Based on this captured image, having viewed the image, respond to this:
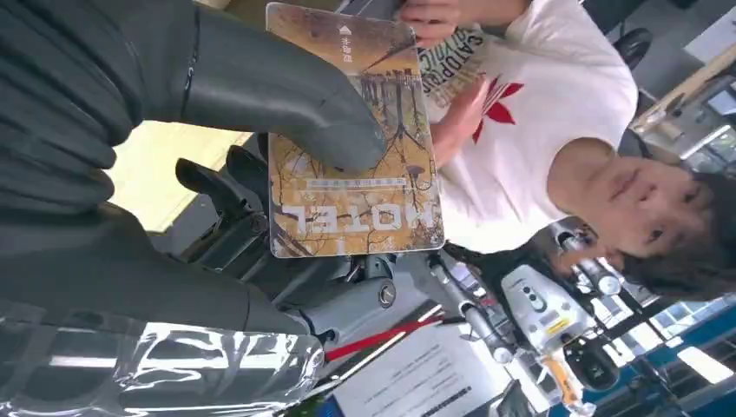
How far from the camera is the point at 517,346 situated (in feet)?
5.581

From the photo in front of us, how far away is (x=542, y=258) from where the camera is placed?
177.7 cm

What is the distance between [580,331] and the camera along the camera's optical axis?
1586 millimetres

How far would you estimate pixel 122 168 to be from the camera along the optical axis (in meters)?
0.539

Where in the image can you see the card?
[356, 200]

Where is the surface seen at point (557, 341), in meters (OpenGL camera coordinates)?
(0.811, -0.560, -1.603)

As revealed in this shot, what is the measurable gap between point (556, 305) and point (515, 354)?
29.5 cm

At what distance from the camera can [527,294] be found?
5.509ft

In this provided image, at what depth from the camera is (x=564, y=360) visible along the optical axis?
5.419 ft

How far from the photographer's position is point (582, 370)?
63.40 inches

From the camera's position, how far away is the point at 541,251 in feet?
5.835

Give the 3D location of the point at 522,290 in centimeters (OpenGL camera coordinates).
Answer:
(69.5, -35.7, -169.0)
